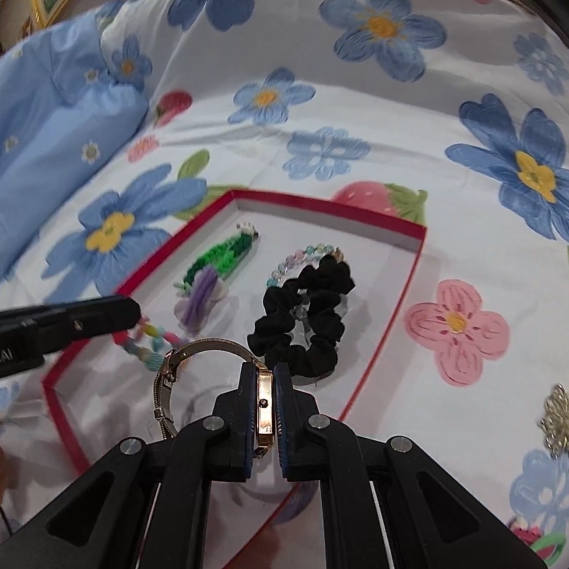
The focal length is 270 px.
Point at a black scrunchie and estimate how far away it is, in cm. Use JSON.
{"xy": [325, 283], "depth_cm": 16.2}
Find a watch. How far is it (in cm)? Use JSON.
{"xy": [167, 376], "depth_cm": 12.8}
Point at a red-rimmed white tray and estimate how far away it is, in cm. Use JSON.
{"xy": [96, 388], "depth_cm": 18.9}
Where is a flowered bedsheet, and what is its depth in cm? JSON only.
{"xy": [456, 117], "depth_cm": 23.6}
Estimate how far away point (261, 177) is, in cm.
31.2
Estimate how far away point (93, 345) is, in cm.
21.0
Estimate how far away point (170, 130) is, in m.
0.429
